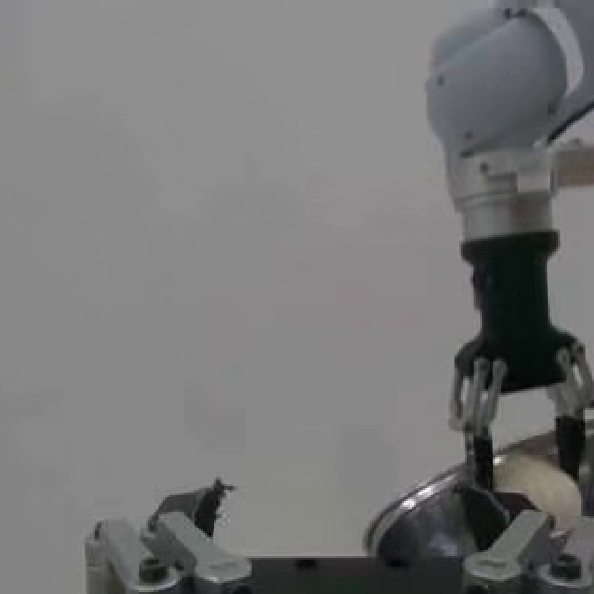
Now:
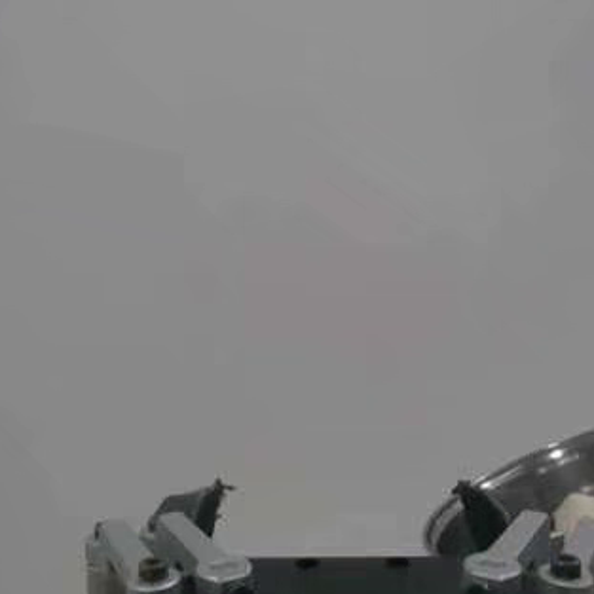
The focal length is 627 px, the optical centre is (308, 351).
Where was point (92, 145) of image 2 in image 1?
[39, 134]
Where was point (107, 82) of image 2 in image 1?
[57, 71]
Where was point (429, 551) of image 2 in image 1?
[369, 552]
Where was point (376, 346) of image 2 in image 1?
[325, 349]
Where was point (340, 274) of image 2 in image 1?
[291, 275]
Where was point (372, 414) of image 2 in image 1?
[319, 417]
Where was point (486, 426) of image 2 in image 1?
[432, 431]
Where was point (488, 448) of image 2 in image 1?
[433, 453]
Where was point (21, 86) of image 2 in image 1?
out of view
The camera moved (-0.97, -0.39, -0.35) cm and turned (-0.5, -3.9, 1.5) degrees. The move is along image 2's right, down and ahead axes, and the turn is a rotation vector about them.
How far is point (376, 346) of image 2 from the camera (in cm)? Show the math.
In image 1: (325, 349)
Lens distortion: small
Corrected for the turn = (325, 349) rotated by (0.5, 3.9, -1.5) degrees = (368, 343)
Disparity in x = 368 - 376 = -8 px, too small to triangulate
Depth by eye ≈ 69.2 cm
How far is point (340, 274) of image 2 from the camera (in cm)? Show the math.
In image 1: (291, 275)
Lens distortion: small
Corrected for the turn = (291, 275) rotated by (0.5, 3.9, -1.5) degrees = (332, 269)
Disparity in x = 332 - 340 = -8 px, too small to triangulate
Depth by eye ≈ 69.1 cm
